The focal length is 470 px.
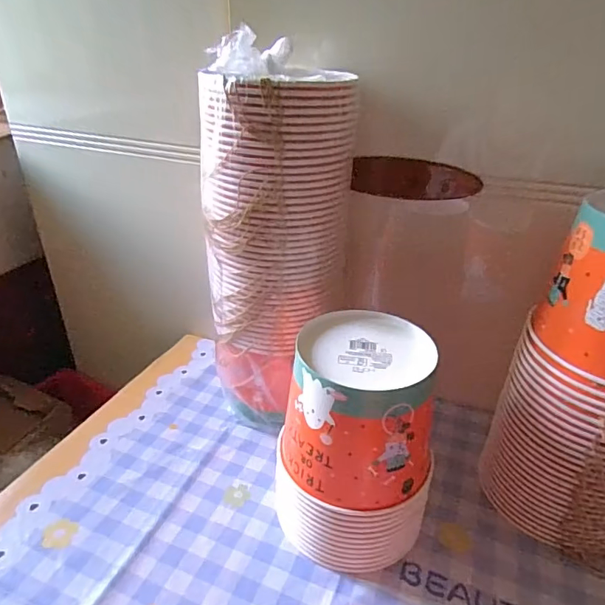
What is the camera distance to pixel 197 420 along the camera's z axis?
0.675 metres

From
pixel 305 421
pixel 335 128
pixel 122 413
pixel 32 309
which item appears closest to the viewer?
pixel 305 421

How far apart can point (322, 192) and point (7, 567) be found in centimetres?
50.5

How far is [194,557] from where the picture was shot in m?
0.490

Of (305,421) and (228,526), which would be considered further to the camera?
(228,526)

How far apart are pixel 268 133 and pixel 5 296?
0.817m

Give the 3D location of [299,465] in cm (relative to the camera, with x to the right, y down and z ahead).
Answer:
(-0.3, 15.8, 45.9)

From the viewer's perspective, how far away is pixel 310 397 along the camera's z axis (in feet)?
1.386

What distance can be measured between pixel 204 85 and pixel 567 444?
0.510 m

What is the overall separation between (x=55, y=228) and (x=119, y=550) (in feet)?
2.537

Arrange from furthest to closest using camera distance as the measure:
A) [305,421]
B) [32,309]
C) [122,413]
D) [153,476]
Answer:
[32,309] > [122,413] > [153,476] > [305,421]

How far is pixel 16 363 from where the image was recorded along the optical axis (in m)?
1.037

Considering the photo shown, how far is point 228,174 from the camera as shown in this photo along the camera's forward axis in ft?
1.632

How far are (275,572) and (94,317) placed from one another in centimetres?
86.5

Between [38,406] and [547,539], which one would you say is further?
[38,406]

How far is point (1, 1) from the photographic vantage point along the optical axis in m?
0.867

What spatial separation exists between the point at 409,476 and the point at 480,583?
14.8cm

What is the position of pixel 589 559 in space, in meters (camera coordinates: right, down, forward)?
(0.297, 0.267, 0.490)

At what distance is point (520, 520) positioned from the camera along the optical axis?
52.9 cm

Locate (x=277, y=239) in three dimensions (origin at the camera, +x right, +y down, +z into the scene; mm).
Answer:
(-27, -68, 510)

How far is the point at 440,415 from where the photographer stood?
26.88 inches

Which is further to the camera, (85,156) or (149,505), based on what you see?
(85,156)

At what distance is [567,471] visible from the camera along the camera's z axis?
1.542 feet
